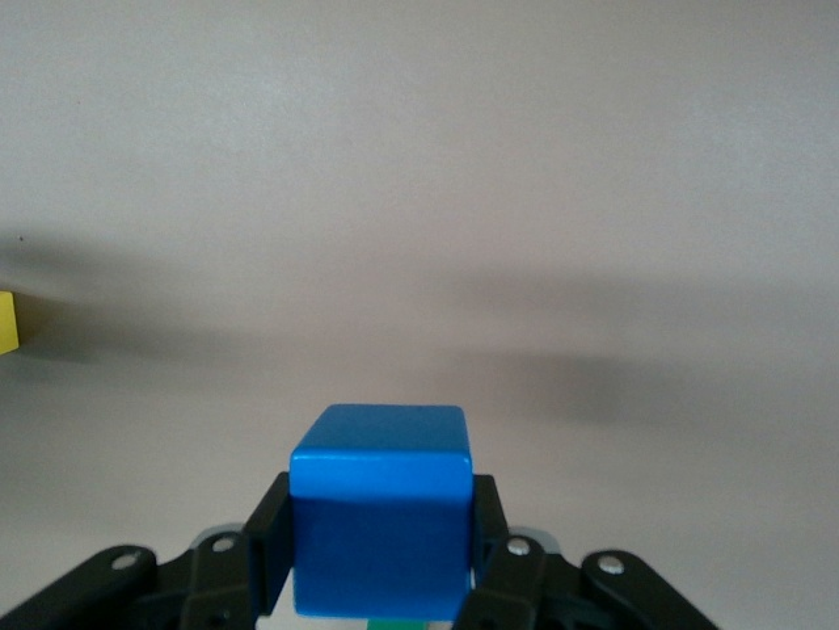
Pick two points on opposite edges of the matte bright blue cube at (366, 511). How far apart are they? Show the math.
Real span ~ 4.8 cm
Edge pixels: (293, 510), (471, 514)
Span in the image = sqrt((471 - 293)**2 + (514 - 510)**2) = 178 px
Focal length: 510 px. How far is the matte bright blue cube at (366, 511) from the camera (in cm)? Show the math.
Distance from the camera = focal length * real span / span in the image = 510 * 4.8 / 178 = 13.8 cm
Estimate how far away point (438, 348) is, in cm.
41.1
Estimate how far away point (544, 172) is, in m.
0.373
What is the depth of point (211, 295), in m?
0.412
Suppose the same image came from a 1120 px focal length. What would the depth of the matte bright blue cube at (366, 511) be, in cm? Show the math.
Distance from the camera = focal length * real span / span in the image = 1120 * 4.8 / 178 = 30.2 cm
